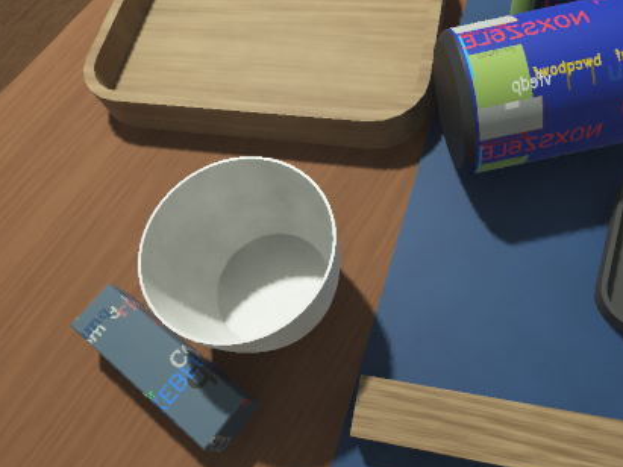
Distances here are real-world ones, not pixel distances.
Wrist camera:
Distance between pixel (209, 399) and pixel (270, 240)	3.6 in
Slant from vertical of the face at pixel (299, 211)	13°
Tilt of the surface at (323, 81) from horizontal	0°
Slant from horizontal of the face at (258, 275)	0°
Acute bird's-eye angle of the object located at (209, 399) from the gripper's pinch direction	35°
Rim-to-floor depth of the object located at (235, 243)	2.4 in
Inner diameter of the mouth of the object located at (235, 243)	3.3 in
